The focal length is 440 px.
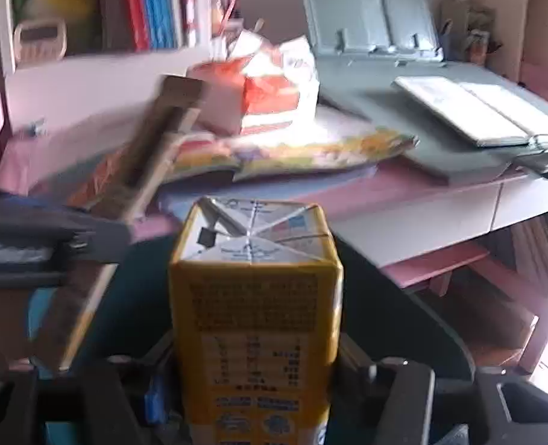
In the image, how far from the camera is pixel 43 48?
539mm

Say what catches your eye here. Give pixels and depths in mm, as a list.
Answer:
- yellow rectangular drink carton (255,321): 100 mm
- dark teal round bin (415,327): 276 mm
- pink desk (390,188): 423 mm

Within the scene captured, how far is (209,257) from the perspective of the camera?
97 mm

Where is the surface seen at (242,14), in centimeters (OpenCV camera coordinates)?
(-5.4, -38.1, 76.4)

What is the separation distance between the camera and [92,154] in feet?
1.37

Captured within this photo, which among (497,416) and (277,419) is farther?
(277,419)

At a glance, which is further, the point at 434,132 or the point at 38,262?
the point at 434,132

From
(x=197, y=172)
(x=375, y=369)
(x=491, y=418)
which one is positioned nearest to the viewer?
(x=491, y=418)

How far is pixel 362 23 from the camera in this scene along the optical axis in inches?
30.32

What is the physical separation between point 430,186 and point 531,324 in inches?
38.73

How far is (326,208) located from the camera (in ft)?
1.26

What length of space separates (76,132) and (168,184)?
0.724 feet

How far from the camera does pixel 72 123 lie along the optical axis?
0.54 meters

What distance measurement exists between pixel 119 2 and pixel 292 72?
28.5 centimetres

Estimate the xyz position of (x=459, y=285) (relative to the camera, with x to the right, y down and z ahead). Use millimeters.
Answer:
(602, 201, 1373)

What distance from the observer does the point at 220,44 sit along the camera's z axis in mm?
661

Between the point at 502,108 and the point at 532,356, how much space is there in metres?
0.89

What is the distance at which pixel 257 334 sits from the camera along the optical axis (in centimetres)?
10.1
